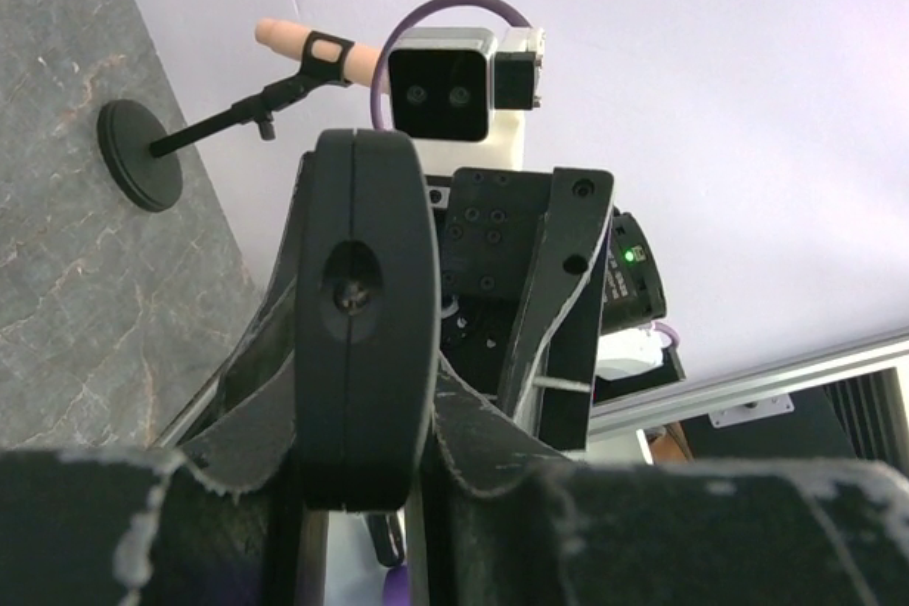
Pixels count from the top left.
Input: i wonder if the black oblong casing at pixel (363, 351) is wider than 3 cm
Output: no
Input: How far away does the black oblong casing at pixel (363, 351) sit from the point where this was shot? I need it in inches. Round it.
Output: It's 3 in away.
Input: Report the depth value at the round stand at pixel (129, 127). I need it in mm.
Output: About 607 mm.
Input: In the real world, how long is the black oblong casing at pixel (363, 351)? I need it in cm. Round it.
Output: around 4 cm
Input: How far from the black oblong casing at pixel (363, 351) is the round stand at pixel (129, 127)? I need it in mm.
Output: Looks like 601 mm.
